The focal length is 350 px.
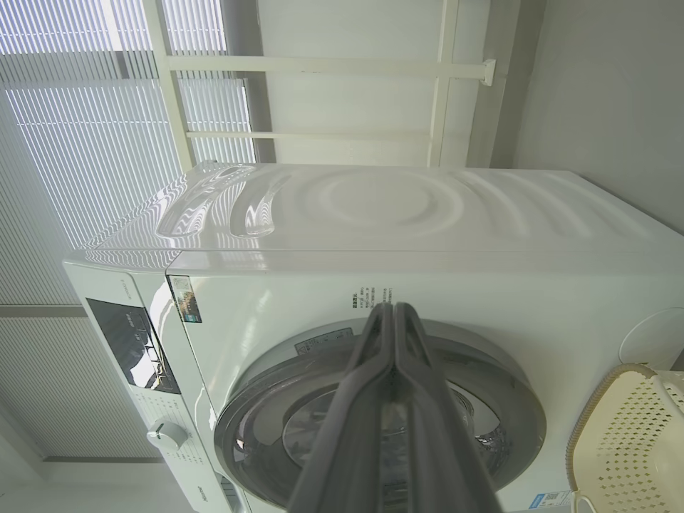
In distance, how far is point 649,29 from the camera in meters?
0.547

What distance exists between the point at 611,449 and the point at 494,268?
39.2cm

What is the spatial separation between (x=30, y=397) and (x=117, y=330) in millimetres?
2181

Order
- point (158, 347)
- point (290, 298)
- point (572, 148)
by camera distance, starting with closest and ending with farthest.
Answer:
point (290, 298), point (158, 347), point (572, 148)

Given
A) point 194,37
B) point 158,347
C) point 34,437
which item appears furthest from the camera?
point 34,437

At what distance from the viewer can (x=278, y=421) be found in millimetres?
475

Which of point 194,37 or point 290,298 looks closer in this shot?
point 290,298

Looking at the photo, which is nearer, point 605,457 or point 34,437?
point 605,457

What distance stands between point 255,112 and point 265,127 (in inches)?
2.07

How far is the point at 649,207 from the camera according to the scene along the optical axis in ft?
1.767

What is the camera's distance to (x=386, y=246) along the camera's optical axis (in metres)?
0.461

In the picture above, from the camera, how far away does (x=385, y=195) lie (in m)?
0.641

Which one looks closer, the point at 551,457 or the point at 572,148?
the point at 551,457

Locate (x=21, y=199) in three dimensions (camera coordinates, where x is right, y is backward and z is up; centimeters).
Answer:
(-128.1, -151.4, 22.6)

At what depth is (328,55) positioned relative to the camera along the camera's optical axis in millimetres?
1173

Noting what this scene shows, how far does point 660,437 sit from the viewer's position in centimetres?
45.6

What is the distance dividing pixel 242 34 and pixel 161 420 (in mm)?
1131

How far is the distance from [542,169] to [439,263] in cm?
68.5

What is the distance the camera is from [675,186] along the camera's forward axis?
0.489 m

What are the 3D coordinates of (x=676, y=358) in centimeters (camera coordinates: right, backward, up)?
(46.7, -42.0, -14.0)

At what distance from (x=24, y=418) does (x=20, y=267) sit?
103.0cm

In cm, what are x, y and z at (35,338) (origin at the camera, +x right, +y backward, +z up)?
(-150.6, -180.8, -40.4)

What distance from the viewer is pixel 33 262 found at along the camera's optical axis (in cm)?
163.8
